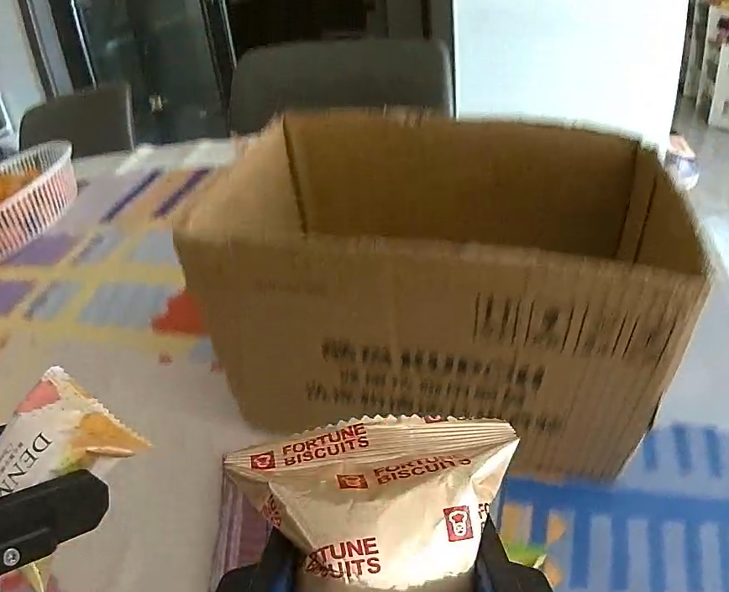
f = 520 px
A string stretched from point column 292, row 373 to point column 308, row 29 would measure 352.3 centimetres.
The range offset of point column 258, row 118 beyond point column 2, row 235 is 25.8 centimetres.
The estimated depth of point column 705, row 7 from the camera is 267.7 centimetres.
The range from the camera to point column 292, row 373 is 26.5 centimetres.
